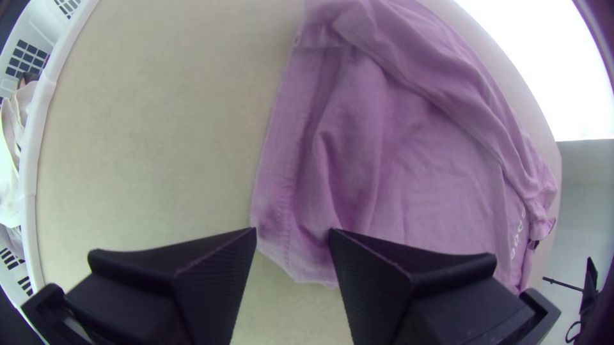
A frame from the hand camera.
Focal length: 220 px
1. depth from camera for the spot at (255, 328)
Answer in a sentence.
Measured from the camera, the spot at (255, 328) is 13.0 centimetres away.
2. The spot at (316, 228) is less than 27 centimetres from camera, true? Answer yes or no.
Yes.
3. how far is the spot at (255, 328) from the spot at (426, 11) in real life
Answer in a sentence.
Between the spot at (426, 11) and the spot at (255, 328), the distance is 31.1 centimetres.
